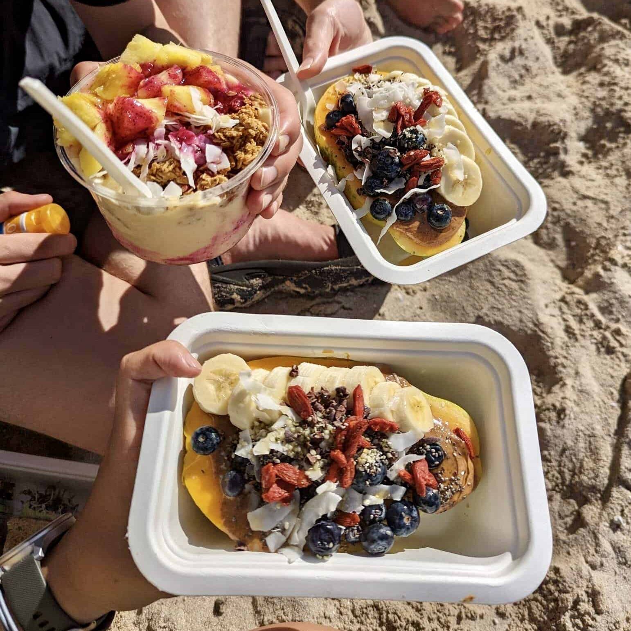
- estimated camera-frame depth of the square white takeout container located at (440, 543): 46.2 centimetres
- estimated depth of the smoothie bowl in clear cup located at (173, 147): 40.0 centimetres
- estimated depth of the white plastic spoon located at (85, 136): 35.9 centimetres
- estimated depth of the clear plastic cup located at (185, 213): 41.3 centimetres
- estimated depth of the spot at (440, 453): 44.7 centimetres
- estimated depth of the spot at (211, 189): 40.5 centimetres
